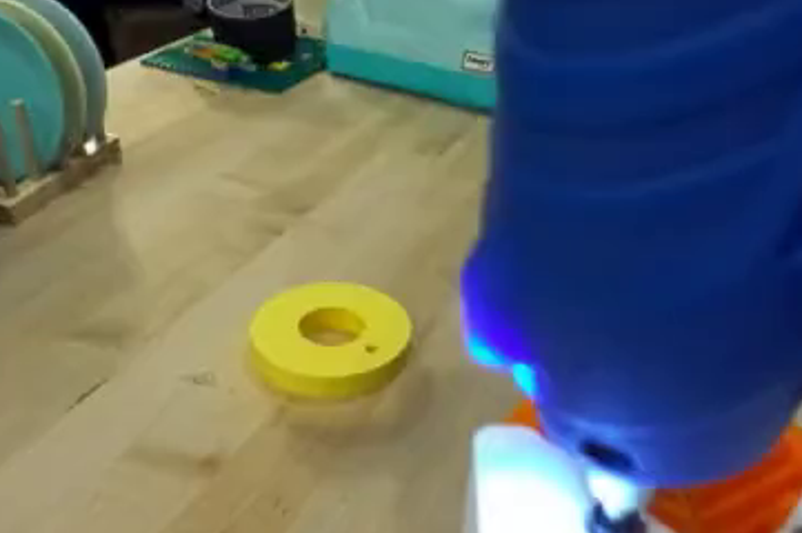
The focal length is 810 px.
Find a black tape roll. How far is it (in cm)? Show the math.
Location: (252, 5)
Endpoints: (212, 23), (294, 23)
Size in the image = 294 − 212 = 82 px
Actual size ≈ 7.9 cm
Distance from the camera = focal length × actual size / size in the image = 810 × 7.9 / 82 = 78.0 cm
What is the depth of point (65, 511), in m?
0.357
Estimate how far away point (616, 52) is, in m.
0.089
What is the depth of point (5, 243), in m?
0.534
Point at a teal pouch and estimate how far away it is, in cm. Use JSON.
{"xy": [409, 27], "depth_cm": 77.7}
